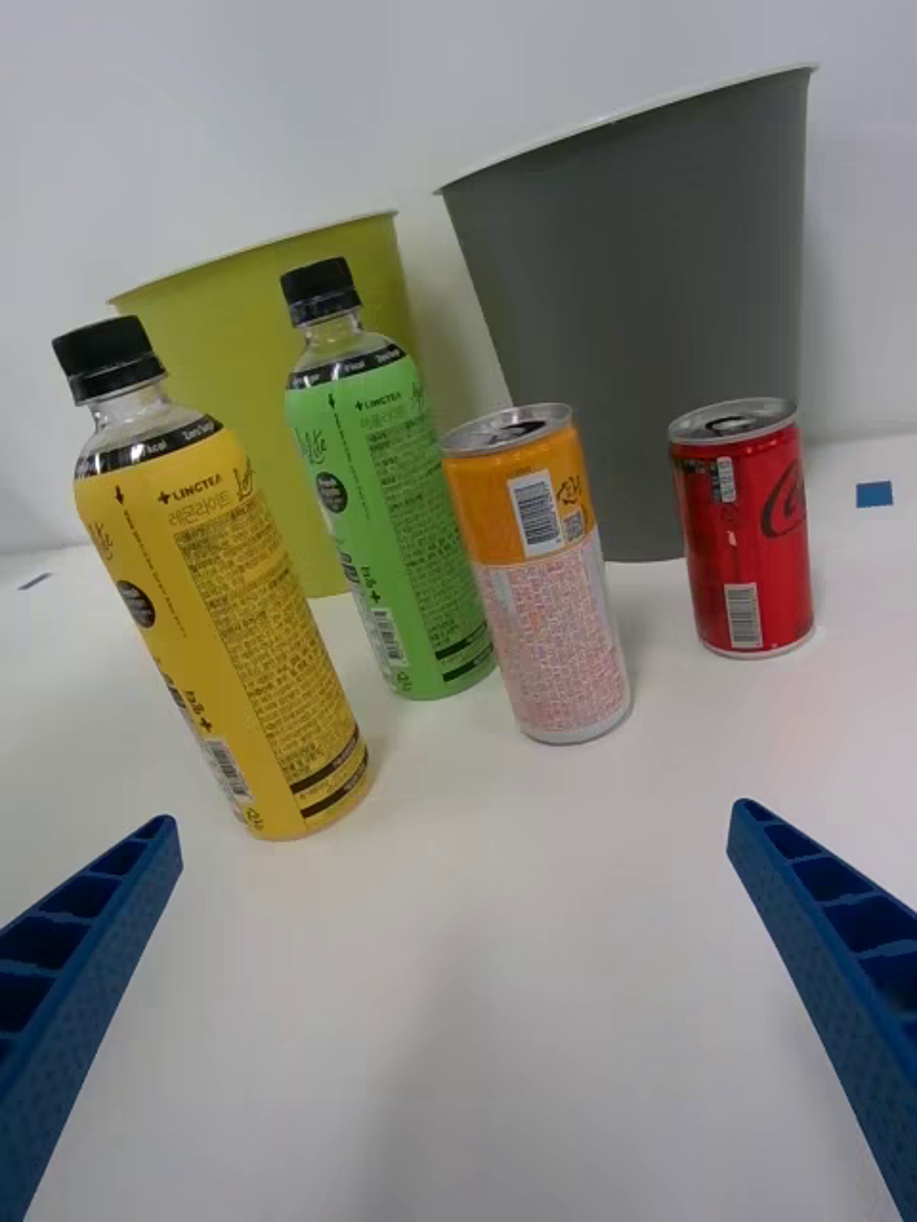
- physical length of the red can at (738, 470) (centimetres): 11.3
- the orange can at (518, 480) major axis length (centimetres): 13.9
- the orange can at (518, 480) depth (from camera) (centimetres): 26.4
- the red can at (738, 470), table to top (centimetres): 10.3
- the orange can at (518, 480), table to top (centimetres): 13.2
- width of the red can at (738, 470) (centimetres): 4.8
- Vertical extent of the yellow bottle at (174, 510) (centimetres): 20.1
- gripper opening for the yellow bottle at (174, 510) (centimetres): 6.0
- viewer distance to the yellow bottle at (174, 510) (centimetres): 24.8
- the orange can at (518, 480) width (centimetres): 4.9
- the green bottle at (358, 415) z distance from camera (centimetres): 31.4
